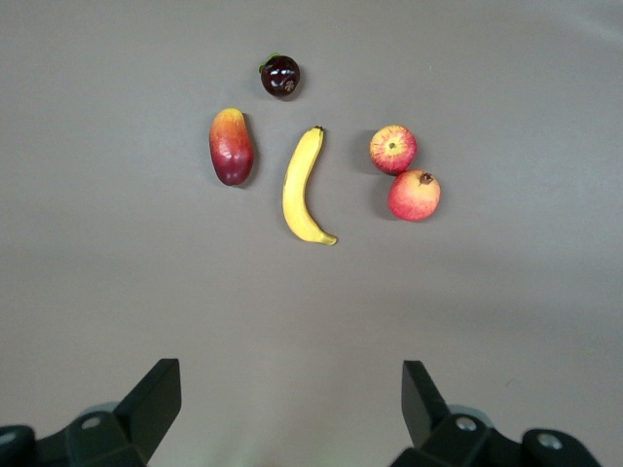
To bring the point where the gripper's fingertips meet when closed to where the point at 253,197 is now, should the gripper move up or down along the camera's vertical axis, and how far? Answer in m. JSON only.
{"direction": "up", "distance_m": 0.130}

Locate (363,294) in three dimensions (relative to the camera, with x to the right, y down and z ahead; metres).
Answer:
(0.084, 0.097, 0.649)

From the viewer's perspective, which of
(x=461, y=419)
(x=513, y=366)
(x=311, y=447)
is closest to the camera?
(x=461, y=419)

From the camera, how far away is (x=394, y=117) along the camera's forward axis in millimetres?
607

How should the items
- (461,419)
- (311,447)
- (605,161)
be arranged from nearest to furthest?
(461,419) → (605,161) → (311,447)

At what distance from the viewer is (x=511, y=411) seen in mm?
649

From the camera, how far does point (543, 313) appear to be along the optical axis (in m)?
0.624

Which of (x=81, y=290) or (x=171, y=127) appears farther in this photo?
(x=81, y=290)

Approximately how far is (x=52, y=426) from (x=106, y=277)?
13.10 inches

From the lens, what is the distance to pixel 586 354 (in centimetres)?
62.5

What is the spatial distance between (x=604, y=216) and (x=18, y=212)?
101.1 cm

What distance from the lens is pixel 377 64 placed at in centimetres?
59.9

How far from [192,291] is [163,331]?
3.85 inches

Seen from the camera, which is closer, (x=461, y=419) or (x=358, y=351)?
(x=461, y=419)

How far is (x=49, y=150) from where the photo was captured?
2.188ft

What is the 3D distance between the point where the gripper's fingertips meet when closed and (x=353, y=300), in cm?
49.6

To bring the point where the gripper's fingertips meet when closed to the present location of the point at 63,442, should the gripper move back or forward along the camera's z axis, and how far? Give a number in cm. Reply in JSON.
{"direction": "back", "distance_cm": 6.4}

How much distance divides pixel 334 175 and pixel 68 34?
0.513 meters

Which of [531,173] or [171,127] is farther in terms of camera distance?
[171,127]

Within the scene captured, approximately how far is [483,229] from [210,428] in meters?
0.611

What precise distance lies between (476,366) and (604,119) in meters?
0.444

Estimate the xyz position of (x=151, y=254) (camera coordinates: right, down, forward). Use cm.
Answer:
(-29.4, 3.0, 67.6)

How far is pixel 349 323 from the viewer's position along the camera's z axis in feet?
2.158

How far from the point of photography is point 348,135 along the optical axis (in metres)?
0.618

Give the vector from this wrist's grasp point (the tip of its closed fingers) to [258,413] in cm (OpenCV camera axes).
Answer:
(-9.4, 26.5, 53.2)

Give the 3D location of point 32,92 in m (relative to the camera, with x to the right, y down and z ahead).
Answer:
(-0.494, -0.254, 0.655)

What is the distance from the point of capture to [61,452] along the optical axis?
0.099 meters
